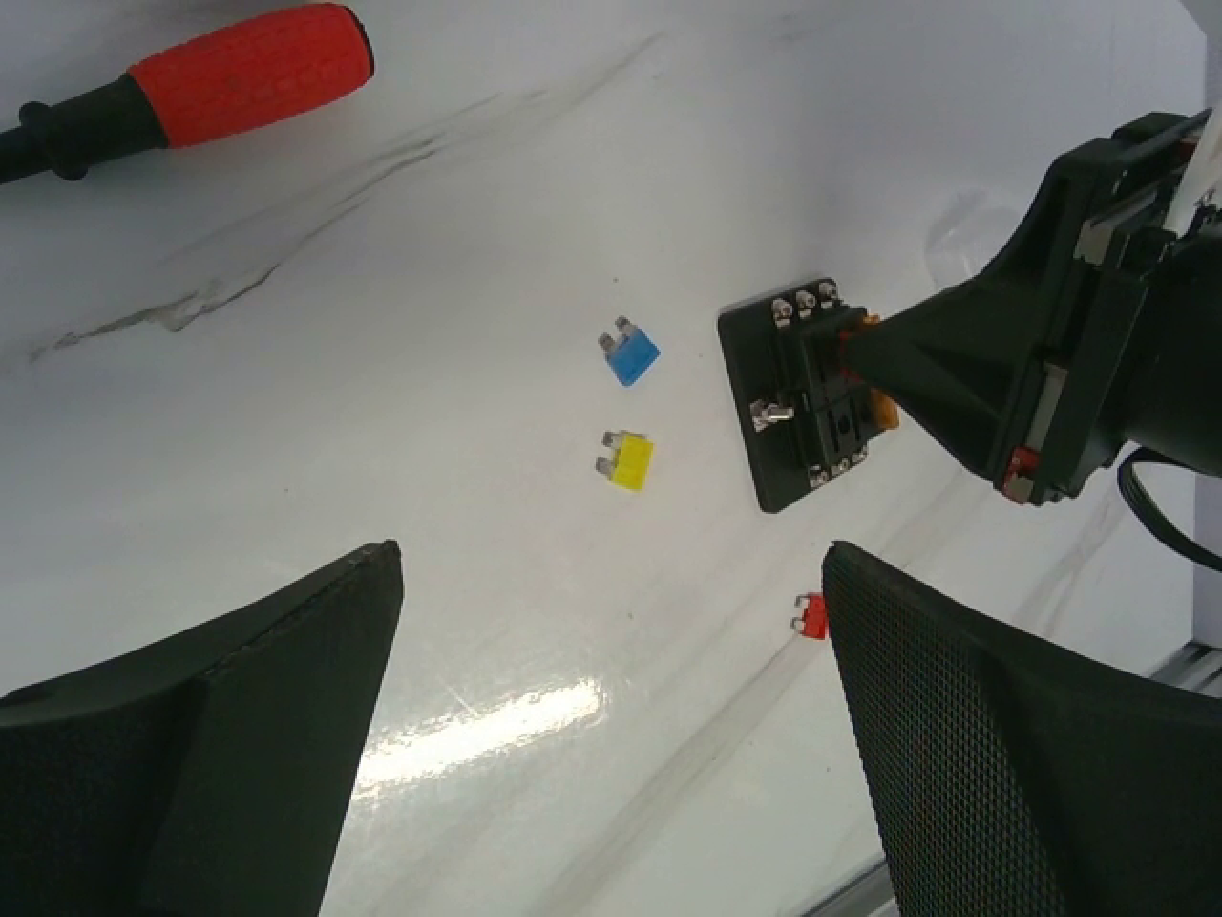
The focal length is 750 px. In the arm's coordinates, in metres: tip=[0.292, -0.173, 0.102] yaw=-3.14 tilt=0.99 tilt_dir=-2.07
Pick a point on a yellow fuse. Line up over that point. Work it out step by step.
Yellow fuse: pixel (625, 469)
Where the gripper would land: (406, 506)
Gap right in the image ≈ 0.080 m
Gap up in the image ≈ 0.009 m
Image right, in the arm's axes = (cos(yaw), sin(yaw)) = (cos(-3.14), sin(-3.14)) = (-1.000, -0.002)
Image up, in the arm's axes = (-sin(yaw), cos(yaw)) = (0.002, -1.000)
Move = gap right × image right + gap up × image up = 0.080 × (-1.000, -0.002) + 0.009 × (0.002, -1.000) = (-0.080, -0.009) m
Target = tip + move = (0.292, -0.173) + (-0.080, -0.009) = (0.212, -0.182) m
Distance to move = √((-0.080)² + (-0.009)²) = 0.081 m
Lined up already (within 0.02 m)? 0.081 ≥ 0.02, so no
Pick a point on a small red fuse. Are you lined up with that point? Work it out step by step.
Small red fuse: pixel (812, 625)
Where the gripper would land: (406, 506)
Gap right in the image ≈ 0.185 m
Gap up in the image ≈ -0.066 m
Image right, in the arm's axes = (cos(yaw), sin(yaw)) = (cos(-3.14), sin(-3.14)) = (-1.000, -0.002)
Image up, in the arm's axes = (-sin(yaw), cos(yaw)) = (0.002, -1.000)
Move = gap right × image right + gap up × image up = 0.185 × (-1.000, -0.002) + (-0.066) × (0.002, -1.000) = (-0.185, 0.066) m
Target = tip + move = (0.292, -0.173) + (-0.185, 0.066) = (0.107, -0.107) m
Distance to move = √((-0.185)² + 0.066²) = 0.196 m
Lined up (within 0.02 m)? 0.196 ≥ 0.02, so no
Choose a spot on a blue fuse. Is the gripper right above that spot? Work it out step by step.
Blue fuse: pixel (631, 352)
Where the gripper would land: (406, 506)
Gap right in the image ≈ 0.082 m
Gap up in the image ≈ 0.050 m
Image right, in the arm's axes = (cos(yaw), sin(yaw)) = (cos(-3.14), sin(-3.14)) = (-1.000, -0.002)
Image up, in the arm's axes = (-sin(yaw), cos(yaw)) = (0.002, -1.000)
Move = gap right × image right + gap up × image up = 0.082 × (-1.000, -0.002) + 0.050 × (0.002, -1.000) = (-0.082, -0.050) m
Target = tip + move = (0.292, -0.173) + (-0.082, -0.050) = (0.210, -0.223) m
Distance to move = √((-0.082)² + (-0.050)²) = 0.096 m
Lined up (within 0.02 m)? 0.096 ≥ 0.02, so no
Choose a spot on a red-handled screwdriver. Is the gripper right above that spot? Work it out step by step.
Red-handled screwdriver: pixel (270, 67)
Where the gripper would land: (406, 506)
Gap right in the image ≈ -0.041 m
Gap up in the image ≈ 0.111 m
Image right, in the arm's axes = (cos(yaw), sin(yaw)) = (cos(-3.14), sin(-3.14)) = (-1.000, -0.002)
Image up, in the arm's axes = (-sin(yaw), cos(yaw)) = (0.002, -1.000)
Move = gap right × image right + gap up × image up = -0.041 × (-1.000, -0.002) + 0.111 × (0.002, -1.000) = (0.041, -0.111) m
Target = tip + move = (0.292, -0.173) + (0.041, -0.111) = (0.333, -0.284) m
Distance to move = √(0.041² + (-0.111)²) = 0.118 m
Lined up (within 0.02 m)? 0.118 ≥ 0.02, so no
